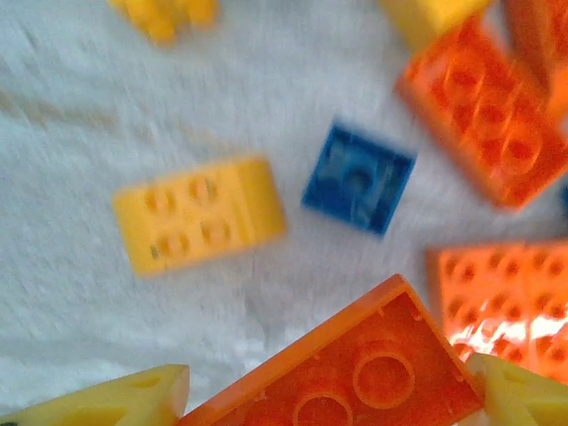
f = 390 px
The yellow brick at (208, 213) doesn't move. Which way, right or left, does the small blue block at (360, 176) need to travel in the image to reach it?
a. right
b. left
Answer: b.
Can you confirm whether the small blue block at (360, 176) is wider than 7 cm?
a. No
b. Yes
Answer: a.
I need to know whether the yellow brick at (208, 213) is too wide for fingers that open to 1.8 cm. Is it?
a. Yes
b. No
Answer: a.
